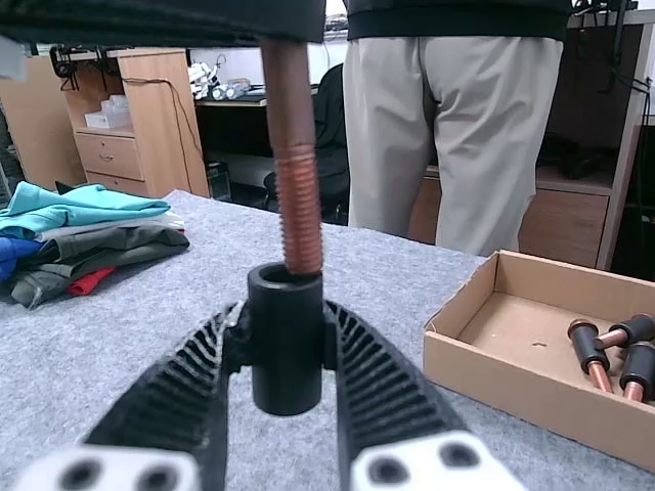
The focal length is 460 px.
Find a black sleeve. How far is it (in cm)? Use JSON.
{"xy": [285, 343], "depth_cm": 11.5}
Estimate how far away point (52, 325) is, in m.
0.440
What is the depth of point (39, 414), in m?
0.330
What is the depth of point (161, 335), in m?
0.405
